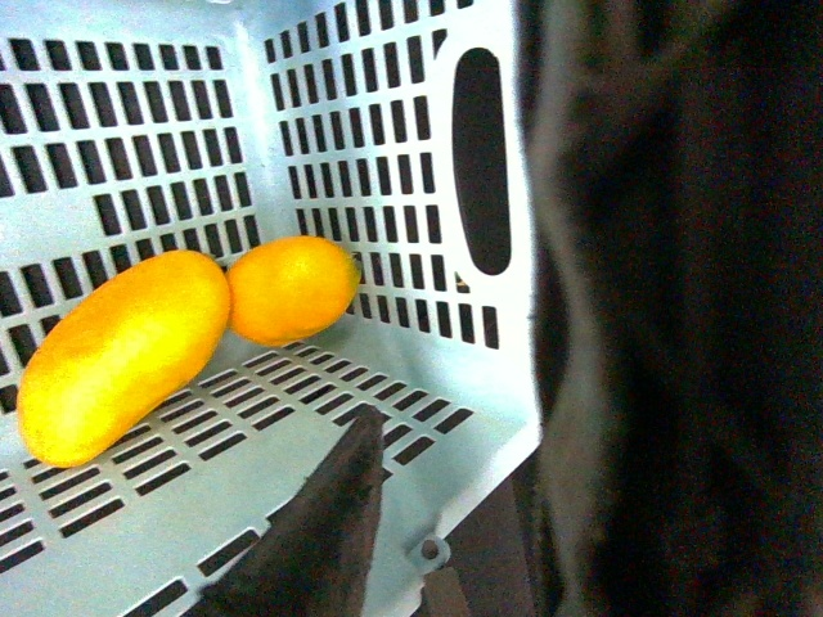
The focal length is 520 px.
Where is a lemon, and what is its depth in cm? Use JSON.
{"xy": [289, 287], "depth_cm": 29.7}
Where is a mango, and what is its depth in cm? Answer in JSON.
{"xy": [117, 354], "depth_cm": 24.2}
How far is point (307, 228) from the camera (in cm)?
34.0
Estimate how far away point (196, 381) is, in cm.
31.5
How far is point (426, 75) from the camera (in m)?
0.25
